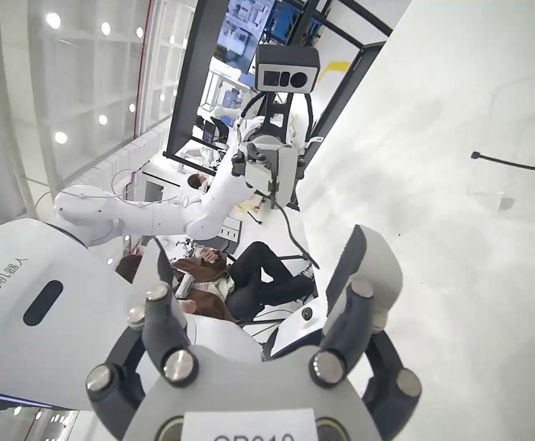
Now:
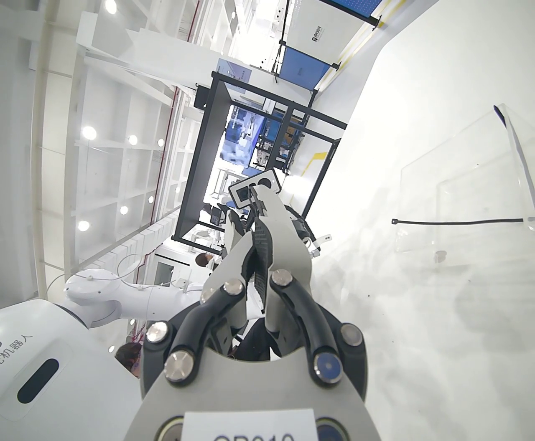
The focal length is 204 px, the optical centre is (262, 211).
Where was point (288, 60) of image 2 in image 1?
out of view
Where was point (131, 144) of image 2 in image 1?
[104, 34]
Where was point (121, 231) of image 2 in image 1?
[102, 145]
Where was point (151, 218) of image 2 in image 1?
[135, 130]
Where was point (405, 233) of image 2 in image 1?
[464, 173]
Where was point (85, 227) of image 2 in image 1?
[62, 139]
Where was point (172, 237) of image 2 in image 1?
[163, 153]
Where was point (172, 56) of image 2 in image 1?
out of view
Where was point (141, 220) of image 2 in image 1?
[124, 132]
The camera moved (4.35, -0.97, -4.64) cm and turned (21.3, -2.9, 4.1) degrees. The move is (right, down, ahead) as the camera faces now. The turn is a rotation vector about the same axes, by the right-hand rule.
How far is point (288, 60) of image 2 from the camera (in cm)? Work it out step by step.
Same point in image 1: out of view, so can't triangulate
Estimated depth ≈ 281.2 cm
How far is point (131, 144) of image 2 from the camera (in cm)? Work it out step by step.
Same point in image 1: (104, 34)
Lens distortion: too large to triangulate
Estimated depth ≈ 320.1 cm
